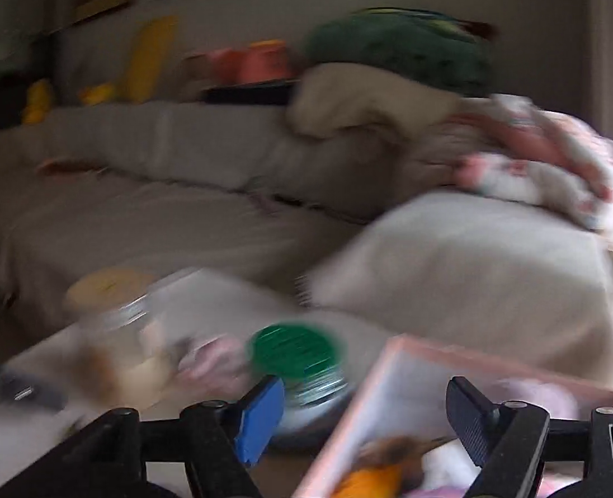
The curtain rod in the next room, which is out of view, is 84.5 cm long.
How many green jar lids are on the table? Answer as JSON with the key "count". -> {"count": 1}
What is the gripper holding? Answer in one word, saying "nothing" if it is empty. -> Nothing
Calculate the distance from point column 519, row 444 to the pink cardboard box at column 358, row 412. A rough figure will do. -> 19 cm
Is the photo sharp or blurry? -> The photo is blurry.
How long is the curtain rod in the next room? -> The curtain rod in the next room is 84.5 cm long.
